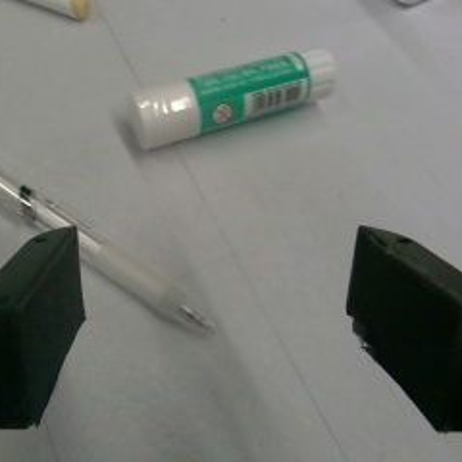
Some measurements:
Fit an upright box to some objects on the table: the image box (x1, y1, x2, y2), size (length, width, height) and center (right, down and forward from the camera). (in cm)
1. white cylindrical object: [129, 50, 335, 150], [9.7, 2.2, 2.5], [0.1, -5.8, 19.4] cm

